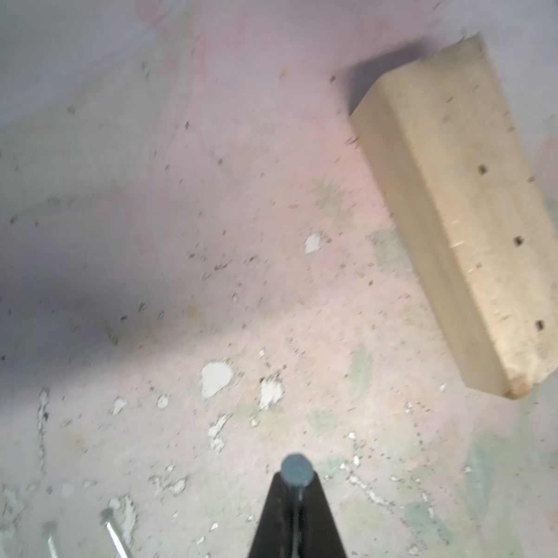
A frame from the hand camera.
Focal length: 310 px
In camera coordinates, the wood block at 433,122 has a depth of 17.9 centimeters.
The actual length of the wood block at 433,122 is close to 19.4 centimeters.
